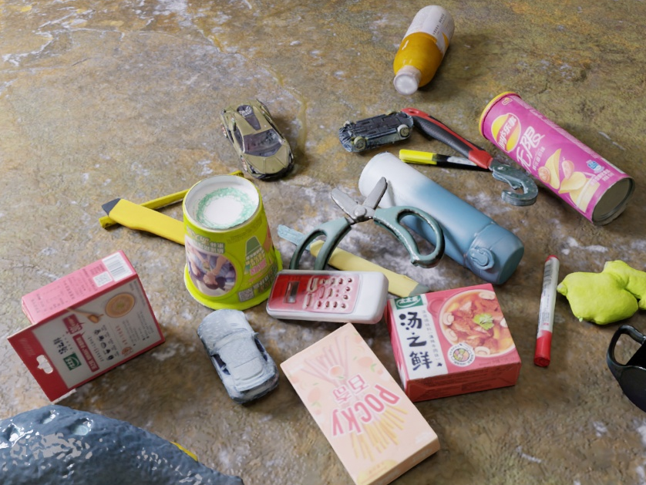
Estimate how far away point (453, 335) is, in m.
0.70
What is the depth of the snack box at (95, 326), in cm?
70.2
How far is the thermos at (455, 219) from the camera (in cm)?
82.3
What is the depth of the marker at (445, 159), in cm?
93.5
